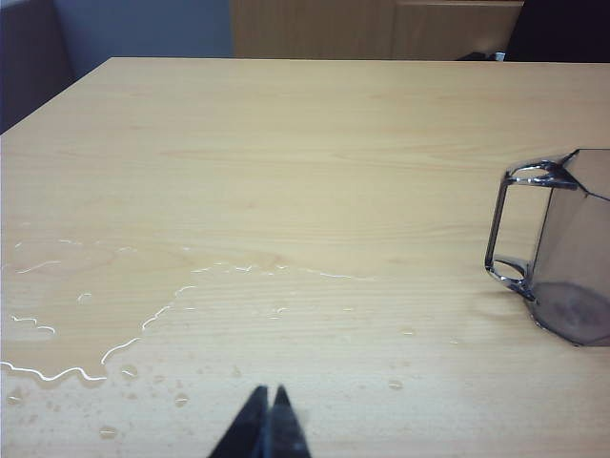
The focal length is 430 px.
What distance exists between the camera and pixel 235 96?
0.656 meters

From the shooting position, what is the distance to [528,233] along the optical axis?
374 millimetres

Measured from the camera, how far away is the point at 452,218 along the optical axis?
1.280 ft

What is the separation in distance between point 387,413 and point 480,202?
0.816 ft

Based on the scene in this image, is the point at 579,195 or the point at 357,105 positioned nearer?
the point at 579,195

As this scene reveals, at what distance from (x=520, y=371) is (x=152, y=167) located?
0.391m

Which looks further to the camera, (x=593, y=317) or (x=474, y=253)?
(x=474, y=253)

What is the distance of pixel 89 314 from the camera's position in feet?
0.952

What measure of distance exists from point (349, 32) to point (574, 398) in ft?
4.374

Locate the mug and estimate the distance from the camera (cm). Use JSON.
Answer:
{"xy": [562, 252], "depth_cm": 25.0}

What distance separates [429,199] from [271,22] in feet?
3.752

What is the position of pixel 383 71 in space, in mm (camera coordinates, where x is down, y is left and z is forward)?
(-284, -126, 776)

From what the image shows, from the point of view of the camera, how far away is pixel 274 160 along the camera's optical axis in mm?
482

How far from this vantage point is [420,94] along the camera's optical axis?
67.2 cm

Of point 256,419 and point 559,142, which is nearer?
point 256,419

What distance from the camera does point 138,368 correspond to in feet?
0.840

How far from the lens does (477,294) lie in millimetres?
310

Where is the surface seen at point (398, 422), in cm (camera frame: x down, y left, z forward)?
(10.2, -4.5, 23.0)
